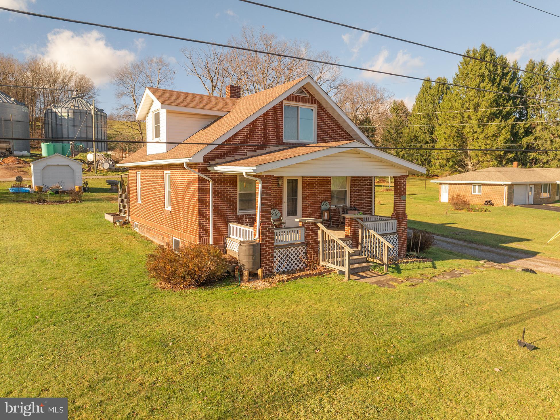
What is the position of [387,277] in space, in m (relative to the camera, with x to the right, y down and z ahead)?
(3.52, 2.21, 12.11)

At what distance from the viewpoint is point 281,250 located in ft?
40.2

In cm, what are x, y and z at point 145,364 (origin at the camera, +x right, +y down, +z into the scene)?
(-239, 274, 660)

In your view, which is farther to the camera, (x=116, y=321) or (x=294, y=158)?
(x=294, y=158)

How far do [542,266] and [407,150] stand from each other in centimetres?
5125

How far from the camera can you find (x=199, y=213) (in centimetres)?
1278

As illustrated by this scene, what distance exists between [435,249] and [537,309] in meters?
7.82

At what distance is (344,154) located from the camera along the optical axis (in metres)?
12.9

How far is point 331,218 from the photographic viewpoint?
52.4 feet

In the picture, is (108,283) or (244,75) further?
(244,75)

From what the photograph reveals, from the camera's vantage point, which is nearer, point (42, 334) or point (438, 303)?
point (42, 334)

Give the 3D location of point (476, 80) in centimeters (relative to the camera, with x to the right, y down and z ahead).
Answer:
(2996, -1967, 5658)

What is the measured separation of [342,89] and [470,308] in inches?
1952

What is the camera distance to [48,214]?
22.3 metres

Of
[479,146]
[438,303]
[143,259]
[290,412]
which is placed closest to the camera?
[290,412]

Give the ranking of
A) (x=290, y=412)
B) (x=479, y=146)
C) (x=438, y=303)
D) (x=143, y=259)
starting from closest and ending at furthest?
1. (x=290, y=412)
2. (x=438, y=303)
3. (x=143, y=259)
4. (x=479, y=146)

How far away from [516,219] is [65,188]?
123 ft

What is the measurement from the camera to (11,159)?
143ft

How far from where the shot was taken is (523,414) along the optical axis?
5.51m

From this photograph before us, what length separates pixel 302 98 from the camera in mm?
15171

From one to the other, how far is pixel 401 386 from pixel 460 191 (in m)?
40.2

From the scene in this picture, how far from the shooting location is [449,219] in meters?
29.0

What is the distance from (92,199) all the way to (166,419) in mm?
27954
